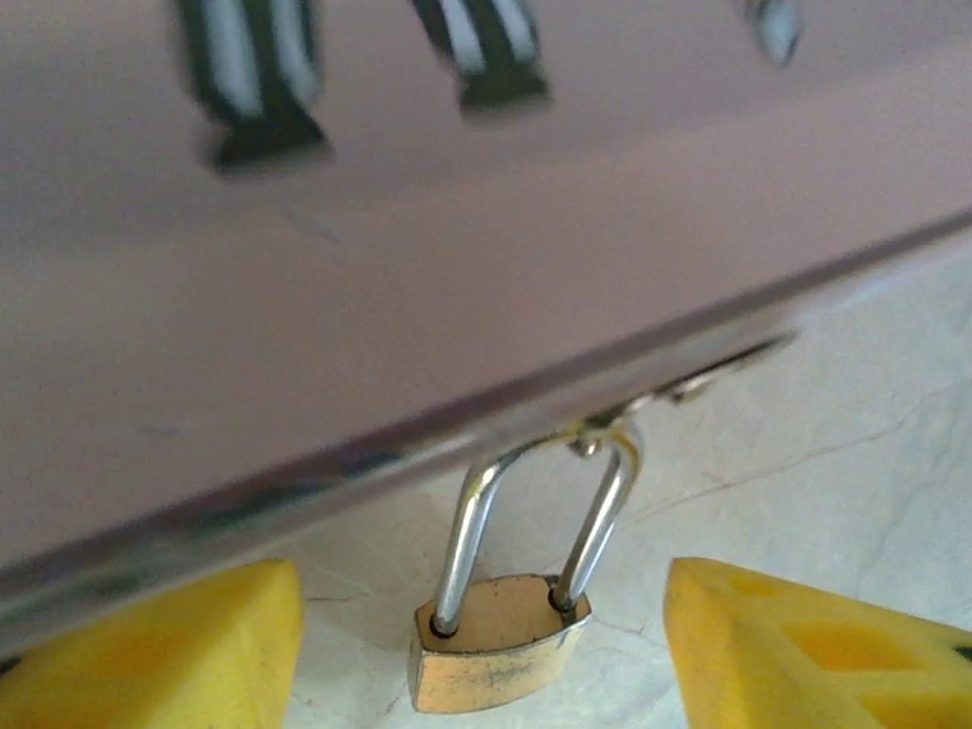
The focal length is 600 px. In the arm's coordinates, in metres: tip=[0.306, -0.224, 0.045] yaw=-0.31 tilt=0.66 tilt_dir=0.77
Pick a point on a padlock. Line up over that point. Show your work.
Padlock: pixel (494, 638)
Where the gripper would land: (473, 585)
Error right in the picture ≈ 0.004 m
Error up in the picture ≈ -0.009 m
Picture right, in the arm's axes = (cos(yaw), sin(yaw)) = (cos(-0.31), sin(-0.31)) = (0.952, -0.305)
Picture up, in the arm's axes = (-sin(yaw), cos(yaw)) = (0.305, 0.952)
Move = error right × picture right + error up × picture up = 0.004 × (0.952, -0.305) + (-0.009) × (0.305, 0.952) = (0.001, -0.010) m
Target = tip + move = (0.306, -0.224) + (0.001, -0.010) = (0.307, -0.234) m
Distance to move = √(0.001² + (-0.010)²) = 0.010 m
Lined up already (within 0.02 m)? 0.010 < 0.02, so yes
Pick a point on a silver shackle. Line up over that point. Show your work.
Silver shackle: pixel (593, 539)
Where the gripper would land: (473, 585)
Error right in the picture ≈ 0.019 m
Error up in the picture ≈ 0.006 m
Picture right, in the arm's axes = (cos(yaw), sin(yaw)) = (cos(-0.31), sin(-0.31)) = (0.952, -0.305)
Picture up, in the arm's axes = (-sin(yaw), cos(yaw)) = (0.305, 0.952)
Move = error right × picture right + error up × picture up = 0.019 × (0.952, -0.305) + 0.006 × (0.305, 0.952) = (0.020, 0.000) m
Target = tip + move = (0.306, -0.224) + (0.020, 0.000) = (0.326, -0.224) m
Distance to move = √(0.020² + 0.000²) = 0.02000 m
Lined up already (within 0.02 m)? 0.02000 ≥ 0.02, so no
